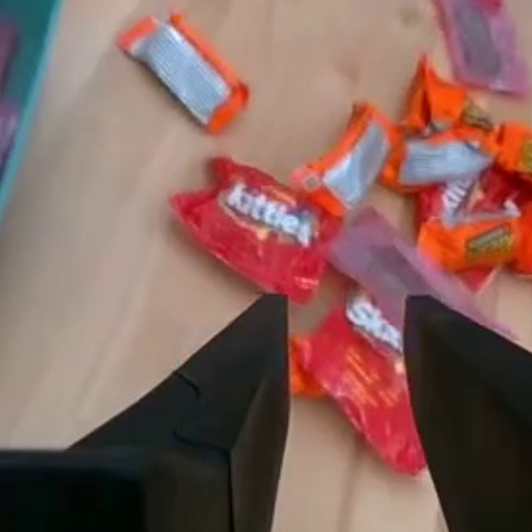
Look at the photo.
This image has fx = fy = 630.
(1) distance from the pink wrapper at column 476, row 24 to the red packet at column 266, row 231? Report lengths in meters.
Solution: 0.272 meters
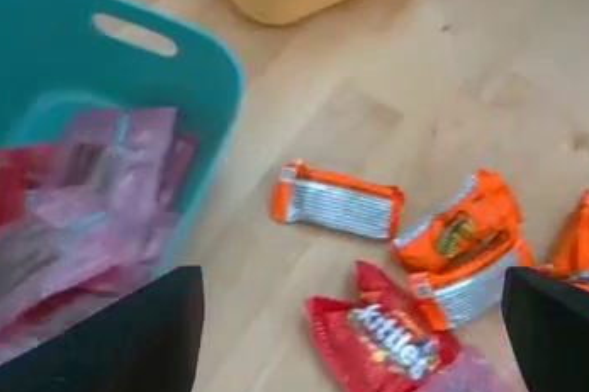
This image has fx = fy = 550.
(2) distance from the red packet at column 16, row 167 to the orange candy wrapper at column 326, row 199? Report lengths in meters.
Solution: 0.174 meters
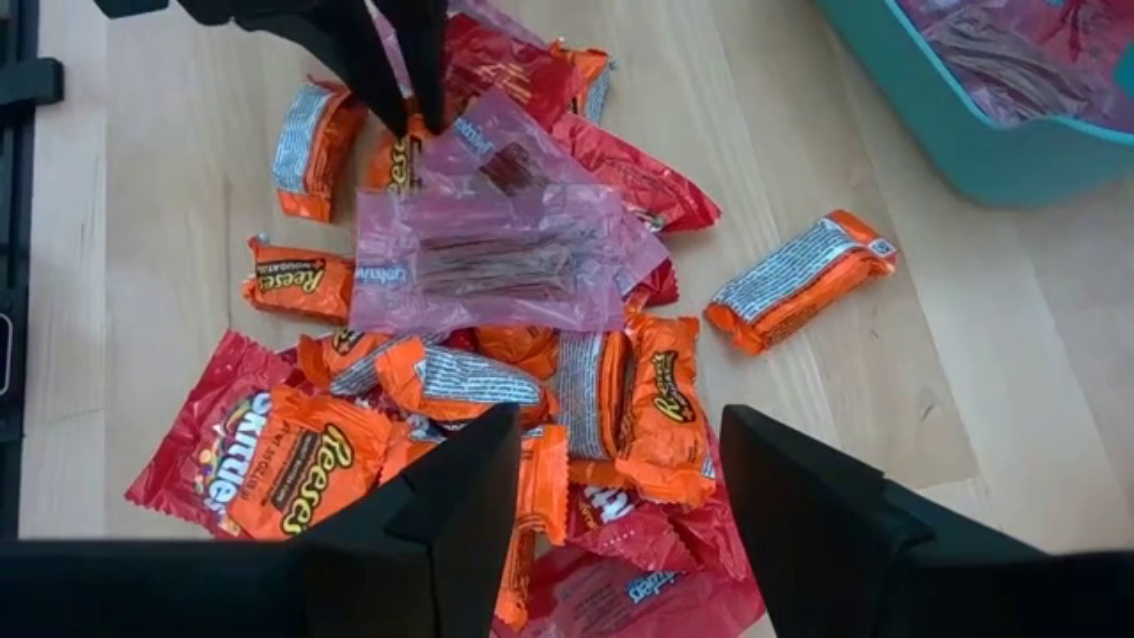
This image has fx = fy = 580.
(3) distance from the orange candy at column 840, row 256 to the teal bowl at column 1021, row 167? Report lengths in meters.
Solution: 0.065 meters
